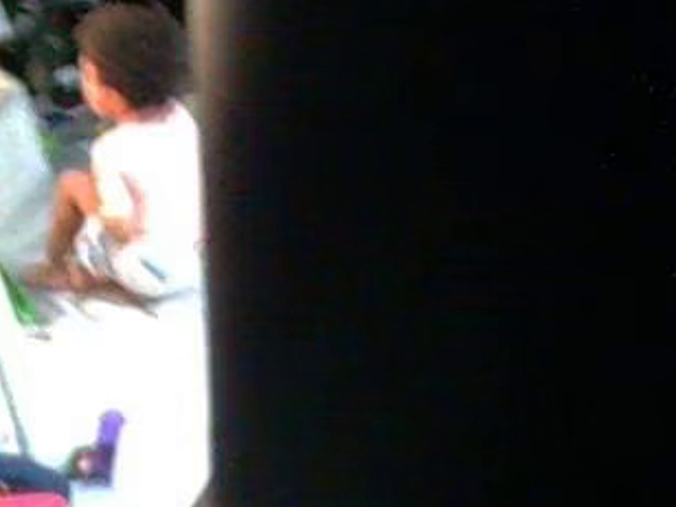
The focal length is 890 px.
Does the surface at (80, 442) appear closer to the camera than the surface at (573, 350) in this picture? nope
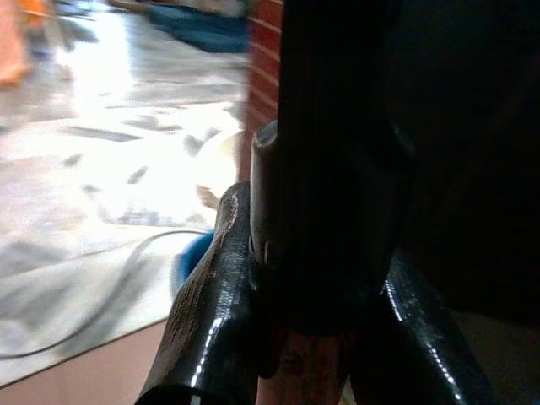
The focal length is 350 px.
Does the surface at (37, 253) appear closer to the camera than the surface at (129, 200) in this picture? yep
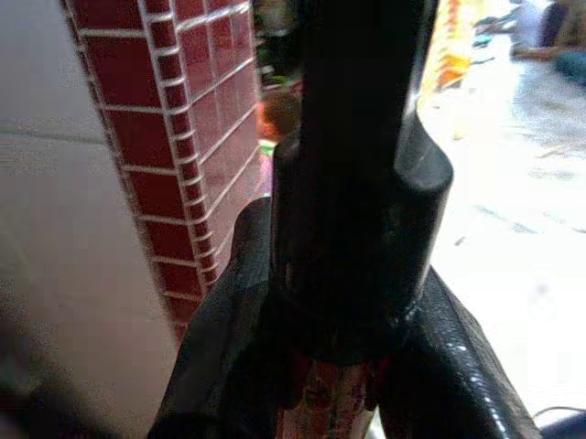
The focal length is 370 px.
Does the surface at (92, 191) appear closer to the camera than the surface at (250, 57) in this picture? yep
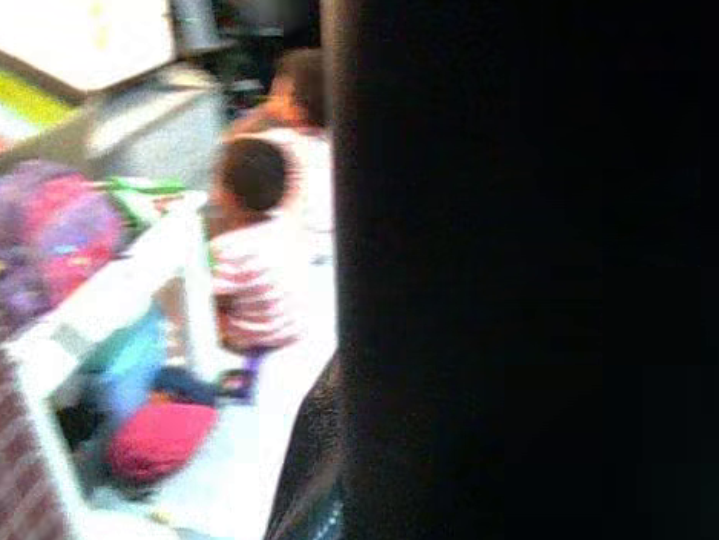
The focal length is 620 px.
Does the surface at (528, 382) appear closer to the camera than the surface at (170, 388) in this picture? yep
